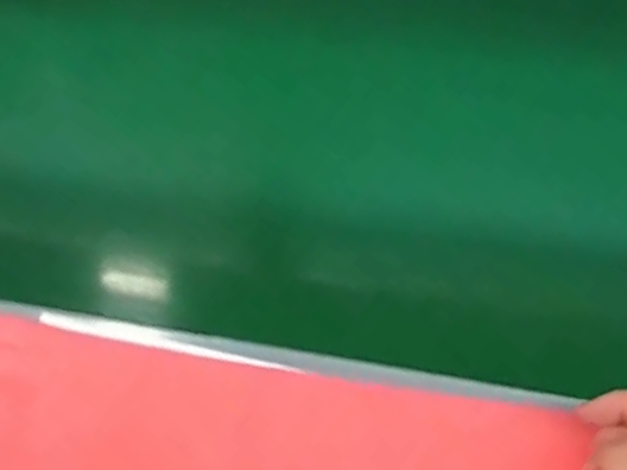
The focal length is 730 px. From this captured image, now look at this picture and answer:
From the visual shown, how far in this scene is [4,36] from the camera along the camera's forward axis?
751 millimetres

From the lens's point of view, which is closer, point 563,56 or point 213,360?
point 213,360

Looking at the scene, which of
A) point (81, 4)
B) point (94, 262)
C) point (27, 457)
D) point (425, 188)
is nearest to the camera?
point (27, 457)

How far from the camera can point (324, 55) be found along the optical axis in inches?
31.48

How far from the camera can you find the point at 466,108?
840 millimetres

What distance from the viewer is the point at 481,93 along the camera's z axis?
0.832 meters

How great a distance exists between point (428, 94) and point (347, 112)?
0.094 m

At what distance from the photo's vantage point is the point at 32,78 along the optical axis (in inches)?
28.24

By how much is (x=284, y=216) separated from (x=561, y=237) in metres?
0.320

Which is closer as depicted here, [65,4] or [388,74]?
[65,4]

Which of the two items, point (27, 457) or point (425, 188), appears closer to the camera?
point (27, 457)

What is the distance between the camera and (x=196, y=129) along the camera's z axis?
0.791 m

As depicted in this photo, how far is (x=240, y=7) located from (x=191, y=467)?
0.496m

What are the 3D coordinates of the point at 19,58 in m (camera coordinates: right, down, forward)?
(-0.294, -0.176, 0.732)

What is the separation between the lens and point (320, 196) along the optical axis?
0.863 m

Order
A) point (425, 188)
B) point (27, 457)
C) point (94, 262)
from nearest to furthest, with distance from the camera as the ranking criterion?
point (27, 457)
point (94, 262)
point (425, 188)

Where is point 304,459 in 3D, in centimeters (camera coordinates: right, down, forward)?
(-0.5, 12.3, 39.4)

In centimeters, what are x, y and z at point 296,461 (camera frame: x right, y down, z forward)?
(-0.9, 12.4, 39.4)

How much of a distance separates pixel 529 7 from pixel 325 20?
216mm

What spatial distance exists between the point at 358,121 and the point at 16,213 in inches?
15.08

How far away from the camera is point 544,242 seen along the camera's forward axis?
84.7 cm

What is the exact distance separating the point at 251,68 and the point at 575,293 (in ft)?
1.444

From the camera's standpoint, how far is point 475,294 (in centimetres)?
86.8
